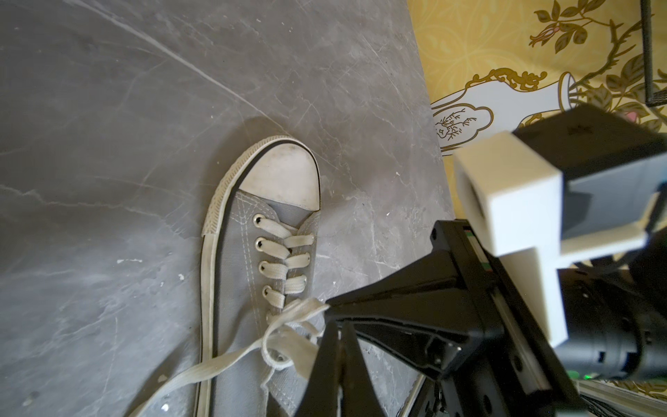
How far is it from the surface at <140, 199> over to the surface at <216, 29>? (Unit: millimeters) 144 mm
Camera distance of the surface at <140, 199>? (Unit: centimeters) 15.3 cm
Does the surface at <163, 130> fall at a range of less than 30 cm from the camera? yes
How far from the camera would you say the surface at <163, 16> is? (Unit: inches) 6.7 in
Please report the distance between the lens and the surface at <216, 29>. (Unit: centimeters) 19.6 cm
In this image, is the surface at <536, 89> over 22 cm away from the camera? yes
